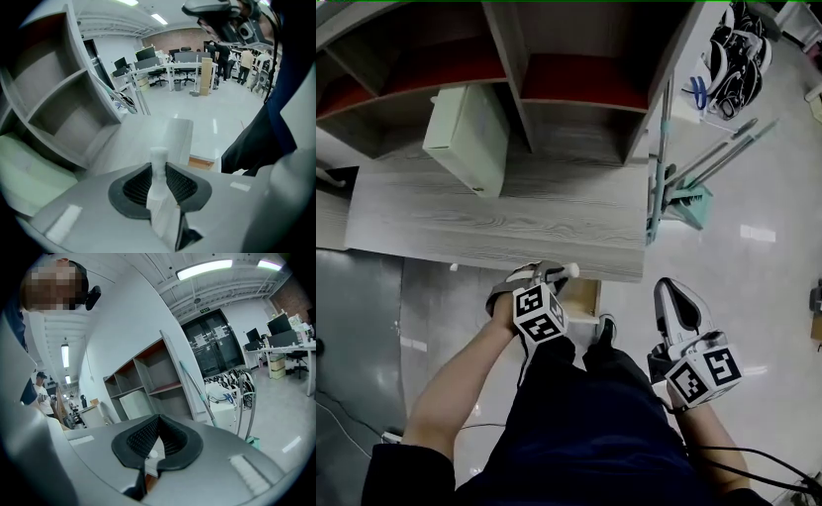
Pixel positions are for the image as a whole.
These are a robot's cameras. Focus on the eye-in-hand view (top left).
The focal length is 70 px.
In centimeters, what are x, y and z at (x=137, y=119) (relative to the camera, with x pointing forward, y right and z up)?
(34.4, -10.2, 3.0)

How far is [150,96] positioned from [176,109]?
113.7 cm

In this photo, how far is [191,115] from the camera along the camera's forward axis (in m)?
1.375

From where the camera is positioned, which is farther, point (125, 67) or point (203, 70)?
point (125, 67)

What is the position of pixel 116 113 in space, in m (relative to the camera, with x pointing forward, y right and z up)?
(0.319, -0.195, 0.057)

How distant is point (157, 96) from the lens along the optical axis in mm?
2222

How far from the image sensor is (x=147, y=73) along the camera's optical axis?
8.455 ft

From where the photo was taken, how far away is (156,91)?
2515mm

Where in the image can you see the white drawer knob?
(159,154)

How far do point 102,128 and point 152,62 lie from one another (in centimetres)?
229.8

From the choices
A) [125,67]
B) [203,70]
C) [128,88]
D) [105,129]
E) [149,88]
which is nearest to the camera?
[105,129]

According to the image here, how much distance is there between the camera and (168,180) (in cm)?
9.8

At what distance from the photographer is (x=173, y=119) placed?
0.964 ft

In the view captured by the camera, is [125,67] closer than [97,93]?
No

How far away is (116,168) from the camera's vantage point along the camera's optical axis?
204 millimetres

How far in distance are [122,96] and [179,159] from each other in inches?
87.27

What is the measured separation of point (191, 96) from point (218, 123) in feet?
3.461

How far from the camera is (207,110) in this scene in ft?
4.450
